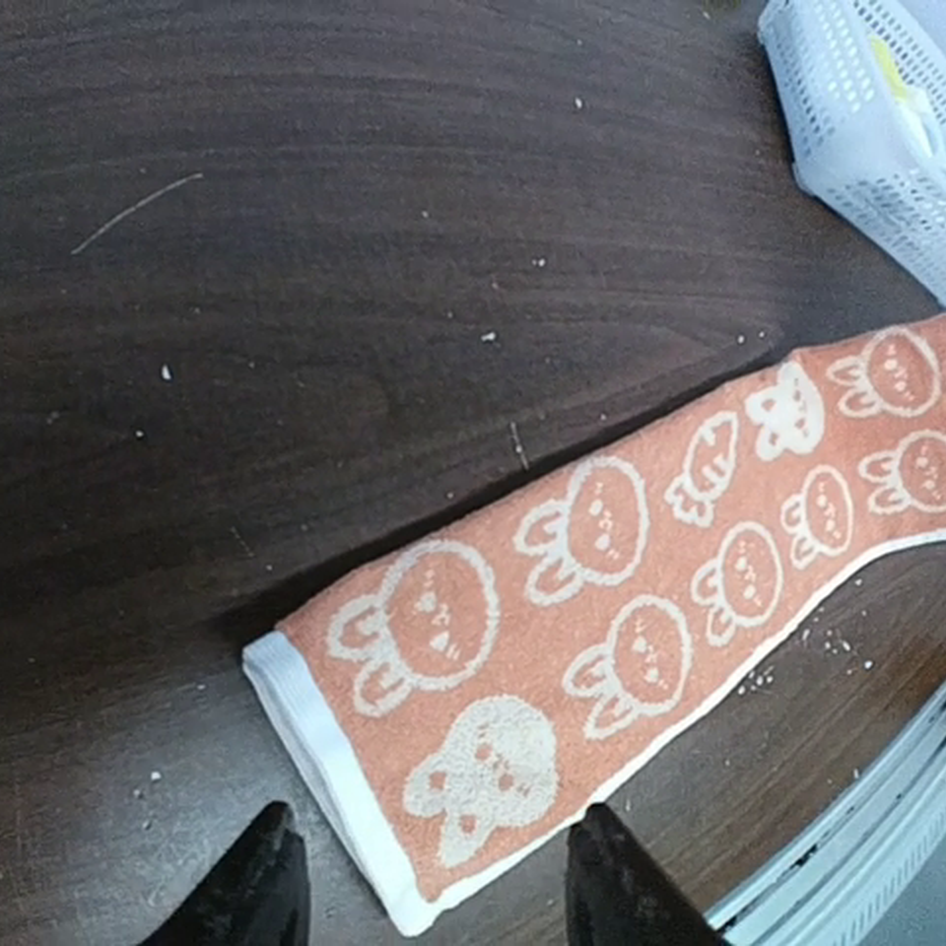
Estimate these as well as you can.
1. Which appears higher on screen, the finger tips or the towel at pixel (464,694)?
In the camera image, the towel at pixel (464,694) appears higher than the finger tips.
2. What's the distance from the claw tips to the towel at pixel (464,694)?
Around 12.7 cm to the towel at pixel (464,694).
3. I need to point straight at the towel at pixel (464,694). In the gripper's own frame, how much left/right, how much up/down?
You'd move 0.9 cm right and 6.6 cm down.
